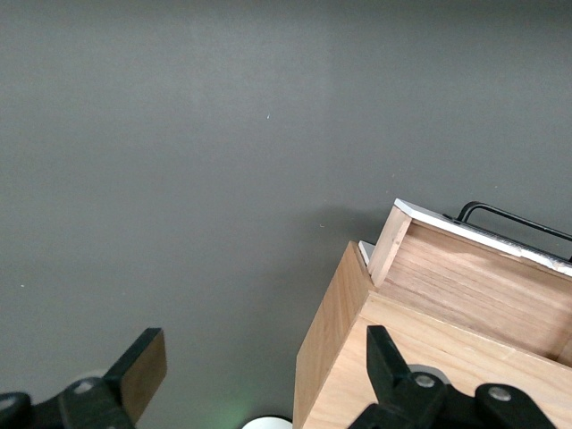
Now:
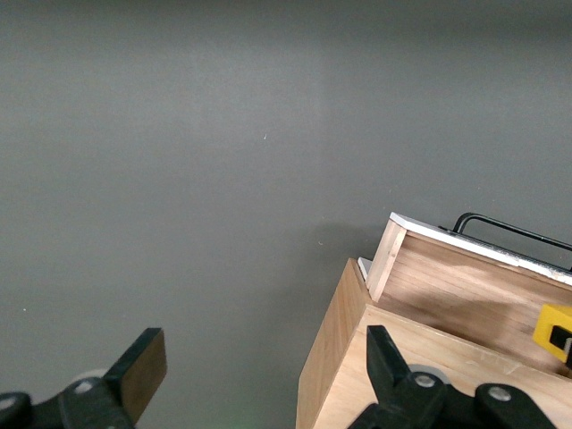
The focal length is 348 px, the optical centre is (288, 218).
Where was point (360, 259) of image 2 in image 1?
[361, 243]
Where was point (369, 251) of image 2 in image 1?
[370, 234]
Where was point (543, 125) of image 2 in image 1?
[552, 111]
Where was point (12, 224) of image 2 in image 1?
[6, 200]
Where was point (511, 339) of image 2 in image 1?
[507, 324]
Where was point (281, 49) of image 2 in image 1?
[287, 23]
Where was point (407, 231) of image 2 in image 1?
[413, 220]
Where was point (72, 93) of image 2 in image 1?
[66, 64]
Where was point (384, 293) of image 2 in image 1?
[386, 279]
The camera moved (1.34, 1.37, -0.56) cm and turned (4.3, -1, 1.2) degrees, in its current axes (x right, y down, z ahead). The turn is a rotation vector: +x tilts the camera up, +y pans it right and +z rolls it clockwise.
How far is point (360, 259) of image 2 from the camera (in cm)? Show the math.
Same point in image 1: (361, 243)
Lens distortion: small
Without the rotation = (361, 243) rotated by (-4.3, 1, -1.2) degrees = (369, 268)
Shift in x = 369 - 360 = 9 px, too small to triangulate
Depth by eye ~ 58.7 cm
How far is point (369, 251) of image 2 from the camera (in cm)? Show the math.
Same point in image 1: (370, 234)
Lens distortion: small
Without the rotation = (370, 234) rotated by (-4.3, 1, -1.2) degrees = (378, 259)
Shift in x = 378 - 369 = 9 px, too small to triangulate
Depth by eye ~ 60.4 cm
